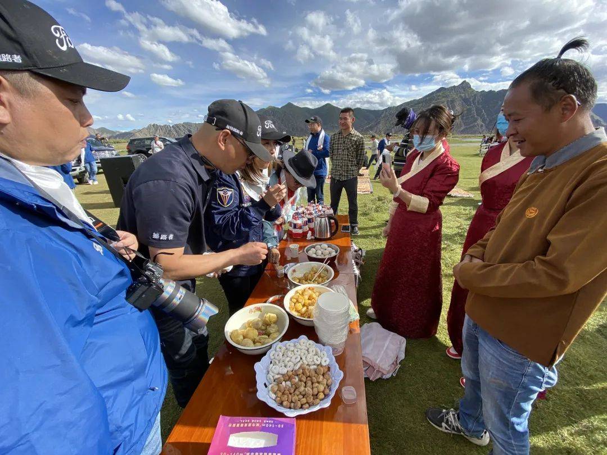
> Which would the camera see as farther away: the dslr camera or the bowl of fried dough balls near (256, 327)?
The bowl of fried dough balls
> For the camera lens, is its width over 12 centimetres?
No
> Any idea how wide the bowl of fried dough balls near (256, 327) is in cm? No need to be exact. Spell it out.
Twenty-five centimetres
> Measure the width of the bowl of white ring snacks near (297, 377) from the image. Measure in cm. No need to be exact. Spell it out.
Twenty-six centimetres
> Please report the distance between the lens and the bowl of white ring snacks near (297, 377). Measure in cm. No need to be exact. Spell it out.
Ninety-two centimetres
> How far from the camera would you say the camera lens is in cm? No need to be exact. Spell it out.
Ninety-three centimetres
> Work out how far the bowl of white ring snacks near (297, 377) is from the camera lens near (185, 305). Measure in cm. No need to be exact. Spell it out.
Forty centimetres
